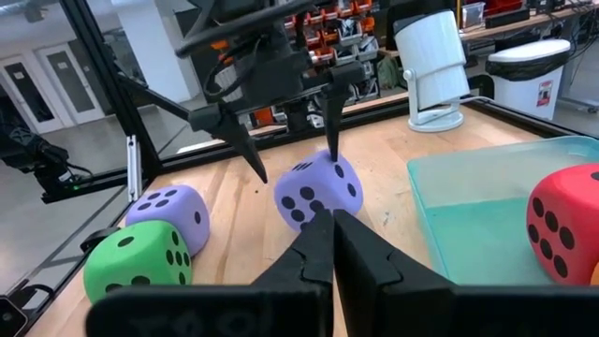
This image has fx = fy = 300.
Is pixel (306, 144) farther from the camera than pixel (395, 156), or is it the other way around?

pixel (306, 144)

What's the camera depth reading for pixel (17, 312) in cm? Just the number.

33.2

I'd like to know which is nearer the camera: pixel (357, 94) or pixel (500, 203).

pixel (500, 203)

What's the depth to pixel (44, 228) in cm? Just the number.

233.6

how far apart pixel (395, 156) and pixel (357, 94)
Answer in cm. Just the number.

181.3

